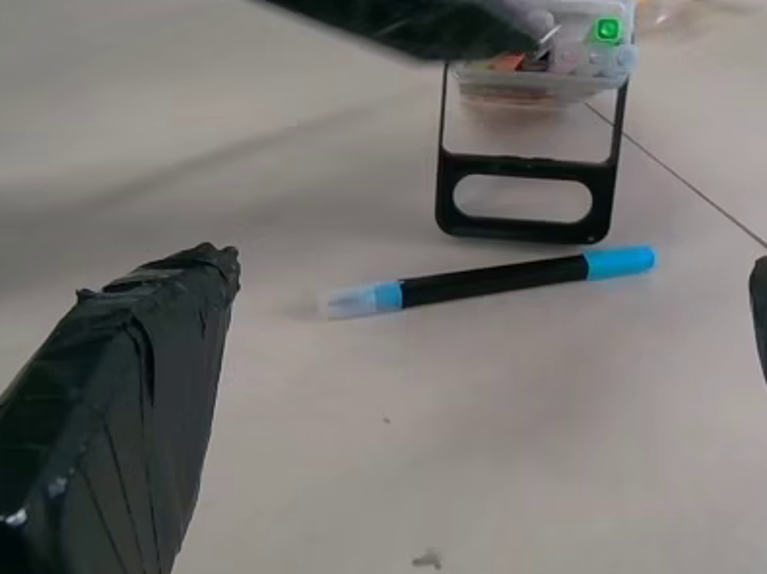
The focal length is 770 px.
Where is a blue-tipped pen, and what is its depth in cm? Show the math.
Pixel: (488, 282)
Endpoints: (326, 306), (656, 255)
Size in pixels = √((656 − 326)² + (306 − 255)²) = 334 px
Physical size ≈ 14.3 cm
Distance = focal length × physical size / size in pixels = 770 × 14.3 / 334 = 33.0 cm
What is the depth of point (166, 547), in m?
0.076
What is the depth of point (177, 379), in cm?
8.0
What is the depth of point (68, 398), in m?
0.062
